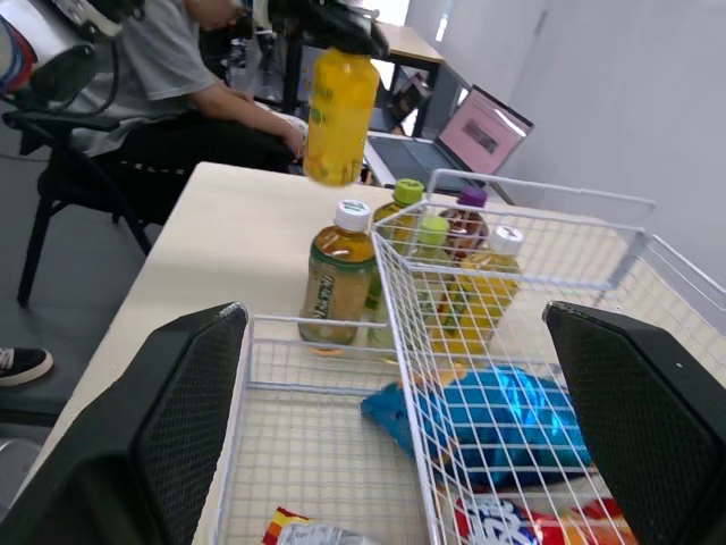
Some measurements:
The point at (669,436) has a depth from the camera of 6 centimeters.
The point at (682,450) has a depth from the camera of 6 centimeters.
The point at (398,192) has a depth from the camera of 43 centimeters.
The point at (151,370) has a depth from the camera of 7 centimeters.
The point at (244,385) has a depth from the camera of 37 centimeters.
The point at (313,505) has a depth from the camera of 31 centimeters.
